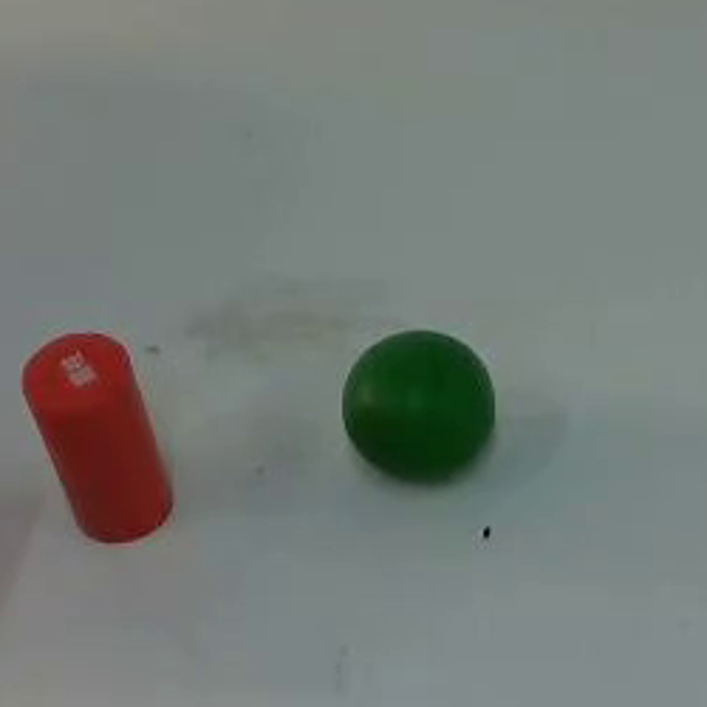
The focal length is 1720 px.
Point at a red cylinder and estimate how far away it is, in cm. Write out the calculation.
Pixel: (80, 386)
Opposite edges: (48, 455), (147, 422)
Size in the image = √((147 − 48)² + (455 − 422)²) = 104 px
Physical size ≈ 2.8 cm
Distance = focal length × physical size / size in the image = 1720 × 2.8 / 104 = 46.3 cm
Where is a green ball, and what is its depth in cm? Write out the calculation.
Pixel: (419, 391)
Opposite edges: (343, 407), (493, 407)
Size in the image = 493 − 343 = 150 px
Physical size ≈ 4.3 cm
Distance = focal length × physical size / size in the image = 1720 × 4.3 / 150 = 49.3 cm
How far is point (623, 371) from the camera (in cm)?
53.8
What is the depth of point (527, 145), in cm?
61.0
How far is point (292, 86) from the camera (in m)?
0.638
